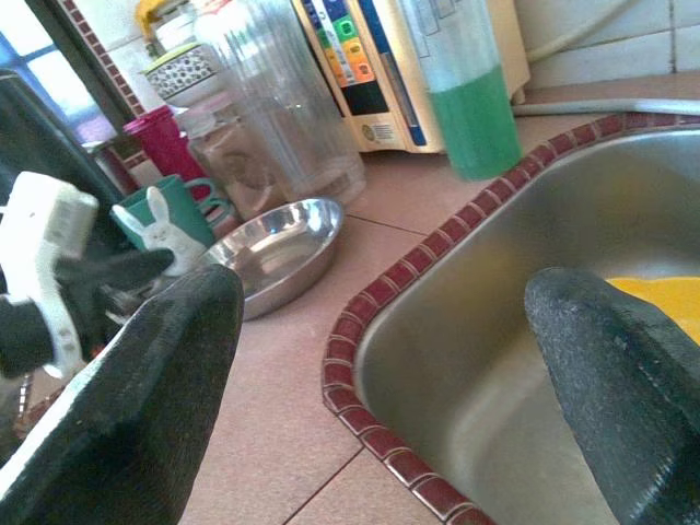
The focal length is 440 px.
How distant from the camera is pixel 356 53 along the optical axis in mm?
408

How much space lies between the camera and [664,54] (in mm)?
376

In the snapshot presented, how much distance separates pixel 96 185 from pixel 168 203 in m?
0.12

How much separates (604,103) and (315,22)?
0.904ft

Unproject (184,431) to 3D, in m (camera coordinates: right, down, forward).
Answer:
(-0.026, 0.027, 0.069)

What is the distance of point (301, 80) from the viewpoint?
414 mm

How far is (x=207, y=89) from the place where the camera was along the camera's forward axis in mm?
454

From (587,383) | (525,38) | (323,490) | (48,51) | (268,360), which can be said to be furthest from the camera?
(48,51)

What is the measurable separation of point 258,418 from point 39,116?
1.398 ft

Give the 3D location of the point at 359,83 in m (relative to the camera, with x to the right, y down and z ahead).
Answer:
(0.009, -0.172, 0.431)

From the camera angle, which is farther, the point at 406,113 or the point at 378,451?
the point at 406,113

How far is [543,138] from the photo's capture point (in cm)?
38.8

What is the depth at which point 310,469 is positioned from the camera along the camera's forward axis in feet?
0.67

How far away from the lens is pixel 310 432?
22.4 centimetres

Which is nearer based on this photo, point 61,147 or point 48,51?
point 61,147

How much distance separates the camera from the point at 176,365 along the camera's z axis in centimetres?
6.6

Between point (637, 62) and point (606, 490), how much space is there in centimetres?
44.4

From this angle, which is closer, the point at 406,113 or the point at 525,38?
the point at 406,113

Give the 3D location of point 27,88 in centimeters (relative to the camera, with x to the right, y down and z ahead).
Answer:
(-34.3, -18.2, 46.5)

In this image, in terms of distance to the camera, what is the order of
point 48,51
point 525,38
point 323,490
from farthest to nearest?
1. point 48,51
2. point 525,38
3. point 323,490

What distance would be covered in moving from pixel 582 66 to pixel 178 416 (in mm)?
497

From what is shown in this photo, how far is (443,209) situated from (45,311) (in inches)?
11.16

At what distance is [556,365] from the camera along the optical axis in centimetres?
8.7
